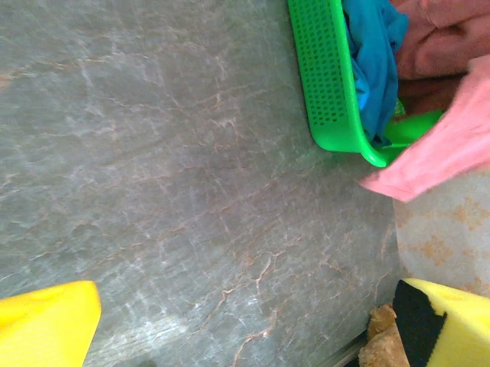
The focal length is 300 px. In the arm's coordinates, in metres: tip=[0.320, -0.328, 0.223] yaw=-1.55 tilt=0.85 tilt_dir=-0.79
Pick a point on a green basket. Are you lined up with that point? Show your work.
Green basket: pixel (328, 83)
Spot straight below the gripper: (94, 244)
Gap right in the image ≈ 0.245 m
Gap up in the image ≈ 0.182 m
Image right, in the arm's axes = (cos(yaw), sin(yaw)) = (cos(-1.55), sin(-1.55)) = (0.021, -1.000)
Image up, in the arm's axes = (-sin(yaw), cos(yaw)) = (1.000, 0.021)
Move = gap right × image right + gap up × image up = 0.245 × (0.021, -1.000) + 0.182 × (1.000, 0.021) = (0.187, -0.241) m
Goal = tip + move = (0.320, -0.328) + (0.187, -0.241) = (0.507, -0.569) m
Distance to move = √(0.187² + (-0.241)²) = 0.305 m
Lined up (within 0.02 m)? 0.305 ≥ 0.02, so no
